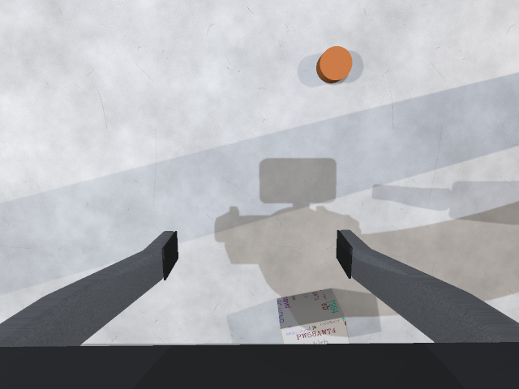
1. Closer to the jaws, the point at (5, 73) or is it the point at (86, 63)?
point at (86, 63)
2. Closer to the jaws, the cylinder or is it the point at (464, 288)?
cylinder
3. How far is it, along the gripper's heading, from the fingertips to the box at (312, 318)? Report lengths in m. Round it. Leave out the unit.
0.14
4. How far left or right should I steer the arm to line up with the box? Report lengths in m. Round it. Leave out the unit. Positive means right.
0.05
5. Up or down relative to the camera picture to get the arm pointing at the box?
down
